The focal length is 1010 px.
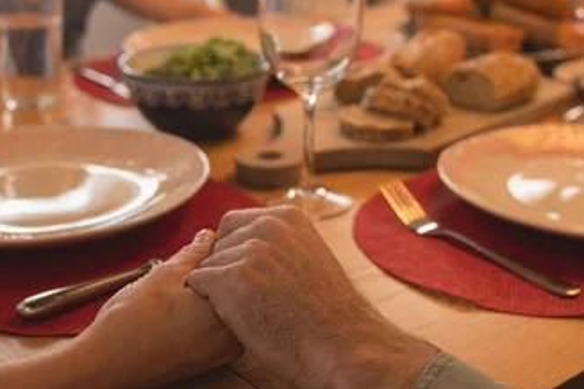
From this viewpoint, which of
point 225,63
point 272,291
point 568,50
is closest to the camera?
point 272,291

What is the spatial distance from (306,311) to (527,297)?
0.23 m

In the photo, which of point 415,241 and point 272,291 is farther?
point 415,241

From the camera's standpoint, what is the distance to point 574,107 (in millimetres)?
1393

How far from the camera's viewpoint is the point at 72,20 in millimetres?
2071

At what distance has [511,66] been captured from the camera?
4.27 ft

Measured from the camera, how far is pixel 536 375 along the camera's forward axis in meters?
0.75

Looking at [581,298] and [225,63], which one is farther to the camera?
[225,63]

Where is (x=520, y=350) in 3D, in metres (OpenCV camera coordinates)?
(0.18, 0.12, 0.78)

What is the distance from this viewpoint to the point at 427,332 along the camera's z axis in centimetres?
80

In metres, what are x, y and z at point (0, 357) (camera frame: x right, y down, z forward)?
(-0.22, 0.12, 0.77)

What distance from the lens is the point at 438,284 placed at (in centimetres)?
87

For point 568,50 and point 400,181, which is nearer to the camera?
point 400,181

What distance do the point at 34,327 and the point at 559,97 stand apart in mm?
831

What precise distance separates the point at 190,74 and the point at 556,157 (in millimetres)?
446

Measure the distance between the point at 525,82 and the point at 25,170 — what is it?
640 millimetres

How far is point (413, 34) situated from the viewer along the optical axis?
164 centimetres

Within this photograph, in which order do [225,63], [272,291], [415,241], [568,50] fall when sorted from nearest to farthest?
[272,291]
[415,241]
[225,63]
[568,50]

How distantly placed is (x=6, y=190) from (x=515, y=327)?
54 centimetres

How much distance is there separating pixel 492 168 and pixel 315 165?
7.9 inches

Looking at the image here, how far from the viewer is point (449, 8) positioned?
1.58 m

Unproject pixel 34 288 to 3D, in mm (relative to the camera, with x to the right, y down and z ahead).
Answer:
(-219, 80, 868)

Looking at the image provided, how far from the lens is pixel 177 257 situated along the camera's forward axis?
799mm
